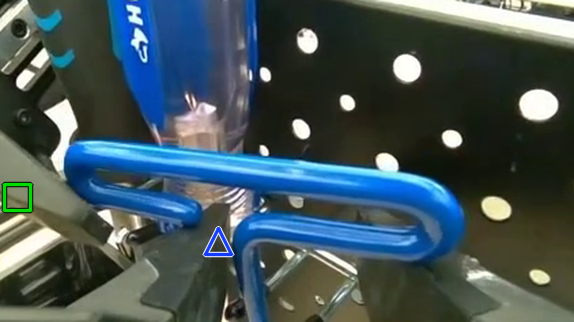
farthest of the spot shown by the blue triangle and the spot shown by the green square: the spot shown by the green square
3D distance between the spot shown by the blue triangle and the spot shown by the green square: 2.4 inches
